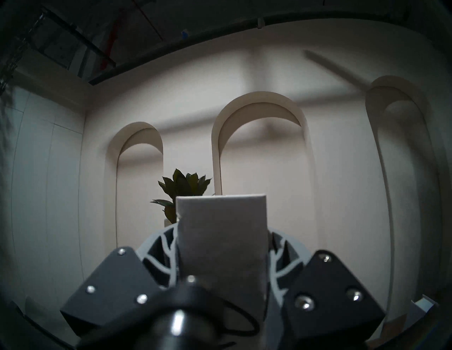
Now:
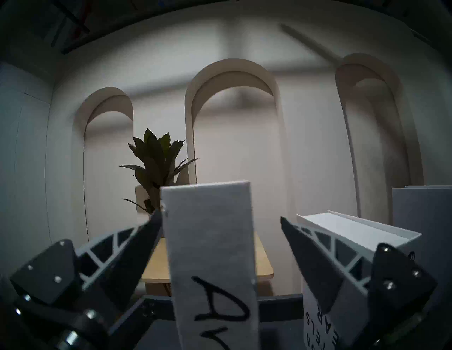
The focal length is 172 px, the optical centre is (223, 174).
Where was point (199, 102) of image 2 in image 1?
[226, 134]
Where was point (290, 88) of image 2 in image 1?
[317, 118]
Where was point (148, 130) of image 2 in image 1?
[176, 170]
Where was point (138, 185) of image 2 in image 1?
[166, 219]
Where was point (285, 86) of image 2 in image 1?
[313, 116]
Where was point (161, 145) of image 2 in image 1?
[190, 184]
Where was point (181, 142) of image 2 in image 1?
[208, 180]
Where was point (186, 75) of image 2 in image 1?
[213, 109]
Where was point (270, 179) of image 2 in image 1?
[299, 213]
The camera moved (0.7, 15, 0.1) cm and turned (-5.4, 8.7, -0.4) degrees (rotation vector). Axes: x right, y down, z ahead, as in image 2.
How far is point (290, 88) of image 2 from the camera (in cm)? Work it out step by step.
In image 1: (317, 118)
Lens distortion: too large to triangulate
Depth: about 133.6 cm
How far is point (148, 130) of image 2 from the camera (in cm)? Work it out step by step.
In image 1: (176, 170)
Lens distortion: small
With the camera's turn undone = (176, 170) rotated by (5.4, -8.7, 0.4) degrees = (146, 153)
Parallax in y = 153 - 130 = 23 px
Pixels from centre = 153 - 174 = -21 px
Depth = (focal length * move down - pixels from centre * move ahead) / parallax = (172 * 15 - (-21) * 0.1) / 23 = (2580 - (-2.1)) / 23 = 2582.1 / 23 = 112.3 cm
